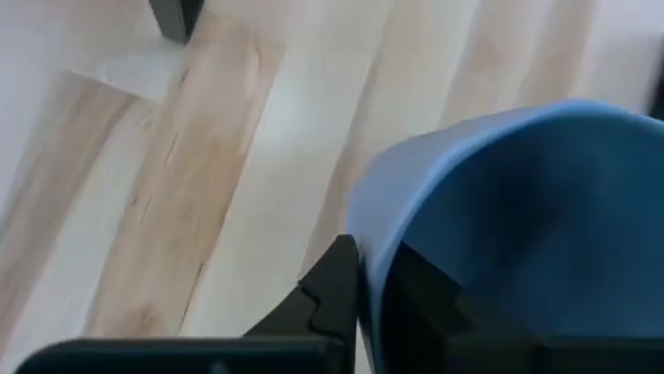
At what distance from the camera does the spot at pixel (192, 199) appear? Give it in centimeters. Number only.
18.4
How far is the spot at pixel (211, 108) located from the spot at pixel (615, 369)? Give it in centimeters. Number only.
17.4
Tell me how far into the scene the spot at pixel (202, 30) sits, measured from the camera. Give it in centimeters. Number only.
17.7
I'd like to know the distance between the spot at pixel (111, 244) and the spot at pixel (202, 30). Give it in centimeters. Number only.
10.1
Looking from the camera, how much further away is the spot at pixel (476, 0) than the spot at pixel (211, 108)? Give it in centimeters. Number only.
3.2
